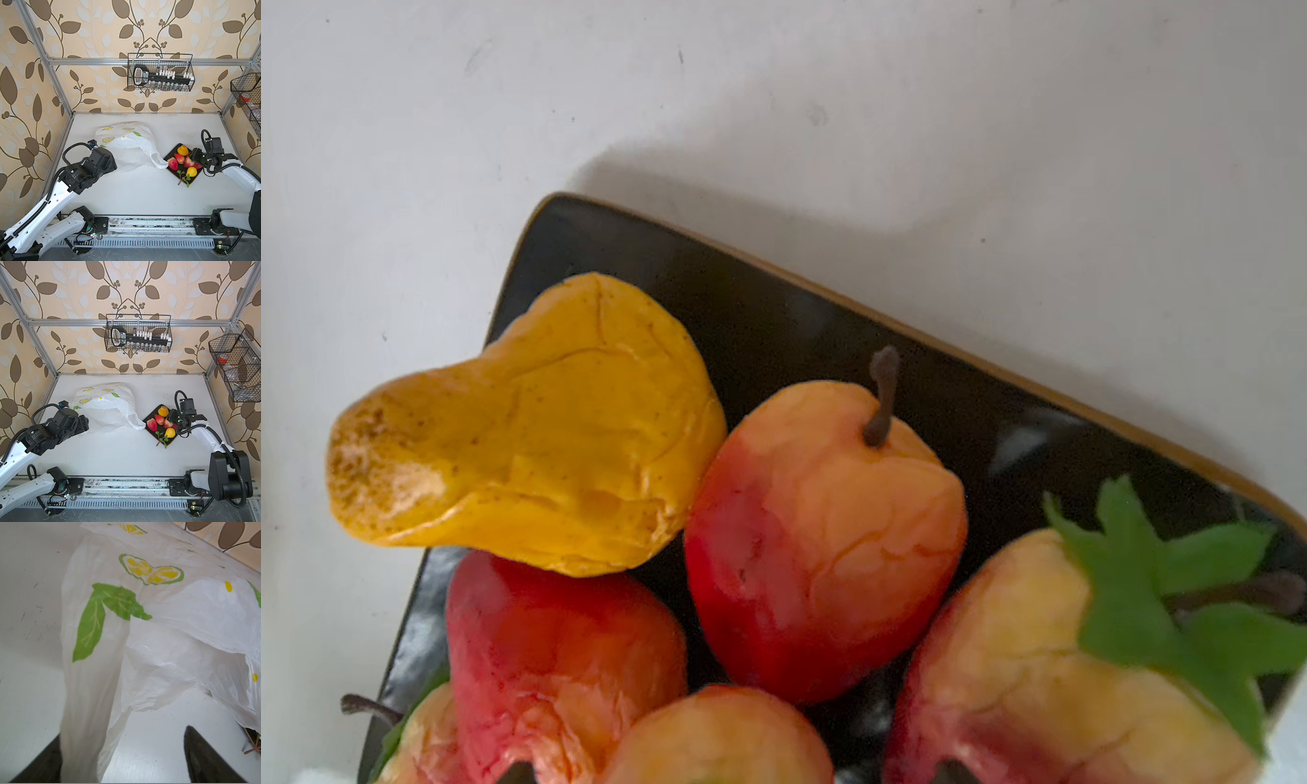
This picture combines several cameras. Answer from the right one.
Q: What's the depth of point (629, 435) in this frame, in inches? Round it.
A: 5 in
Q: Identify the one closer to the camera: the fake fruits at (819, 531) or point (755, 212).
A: the fake fruits at (819, 531)
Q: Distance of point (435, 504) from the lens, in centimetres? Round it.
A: 10 cm
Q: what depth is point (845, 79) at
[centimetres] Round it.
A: 17 cm
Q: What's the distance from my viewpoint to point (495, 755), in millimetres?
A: 129 mm
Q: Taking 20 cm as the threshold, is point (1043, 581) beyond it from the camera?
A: no
